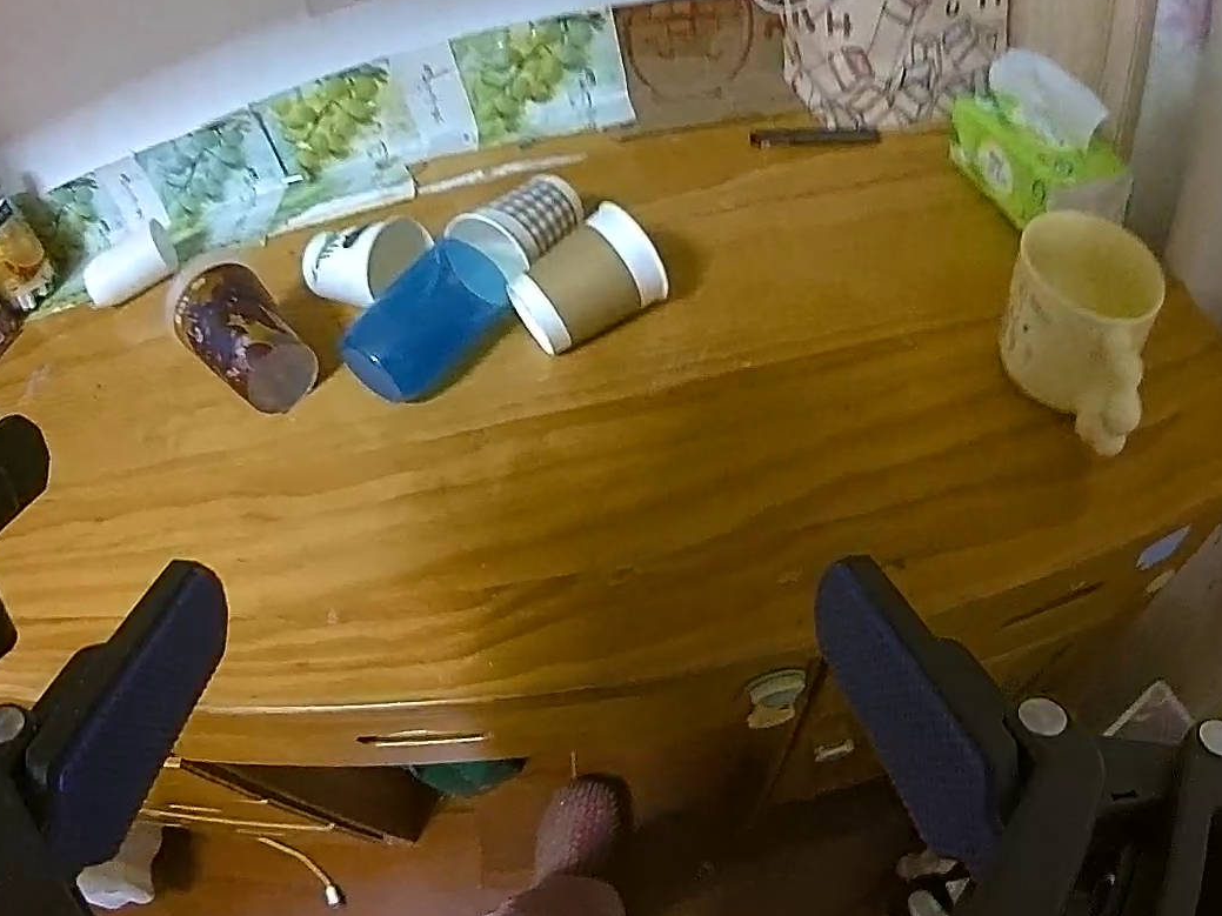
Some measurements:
Is the claim 'the blue cup at (418, 335) is not on the right side of the photo' correct?
=> Yes
Scanning sideways across the image, starting from which edge, right or left, would the white cup at (352, 266) turn up later?
=> Right
If a crop mistakenly cut the blue cup at (418, 335) out of the photo, which half was kept, left or right?
=> Right
In a per-half count of items, which half's total, right or left, does the white cup at (352, 266) add to?
=> Left
If the dark patterned cup at (228, 319) were slid sideways to the nearer side edge of the photo, which edge would it reach, right or left?
=> Left
